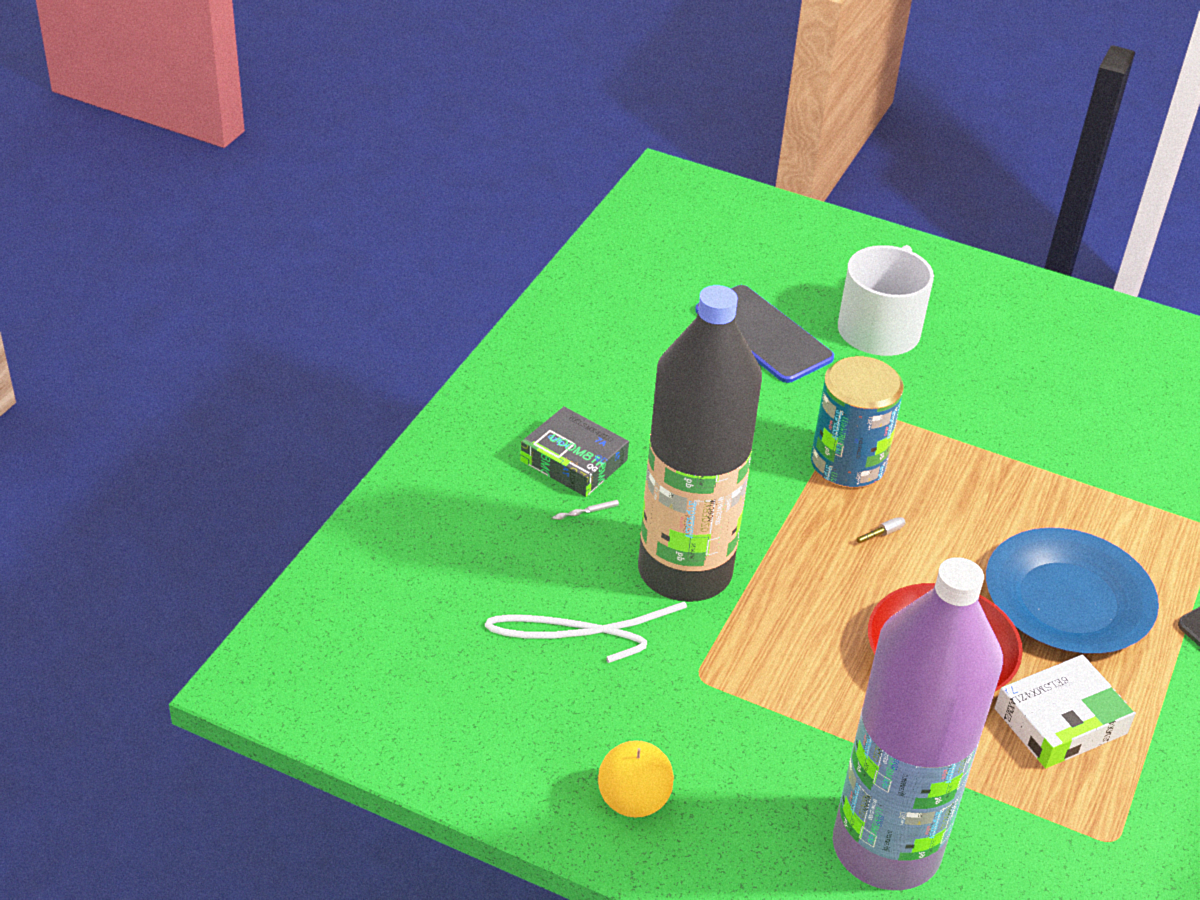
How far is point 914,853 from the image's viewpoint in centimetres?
135.7

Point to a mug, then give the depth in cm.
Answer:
(885, 313), 184.2 cm

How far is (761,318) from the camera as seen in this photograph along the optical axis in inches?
74.86

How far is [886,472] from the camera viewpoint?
5.722ft

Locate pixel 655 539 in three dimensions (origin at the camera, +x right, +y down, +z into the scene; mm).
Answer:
(49, 79, 1571)

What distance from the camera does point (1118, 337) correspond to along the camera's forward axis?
6.310 ft

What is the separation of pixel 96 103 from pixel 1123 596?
2.290m

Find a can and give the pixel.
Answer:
(856, 421)

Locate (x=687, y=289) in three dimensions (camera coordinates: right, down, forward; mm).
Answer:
(95, -175, 1946)

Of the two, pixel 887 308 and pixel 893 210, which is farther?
pixel 893 210

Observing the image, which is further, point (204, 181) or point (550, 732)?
point (204, 181)

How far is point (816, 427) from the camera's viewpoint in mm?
1718

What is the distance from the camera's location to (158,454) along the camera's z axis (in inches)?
102.41

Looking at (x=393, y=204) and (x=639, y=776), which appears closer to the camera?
(x=639, y=776)

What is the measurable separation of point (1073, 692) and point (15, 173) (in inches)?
88.31

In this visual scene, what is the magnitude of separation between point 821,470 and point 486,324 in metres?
1.228

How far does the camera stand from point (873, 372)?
5.522ft

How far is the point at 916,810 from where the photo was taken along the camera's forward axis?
131.9 centimetres

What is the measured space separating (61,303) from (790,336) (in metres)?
1.439
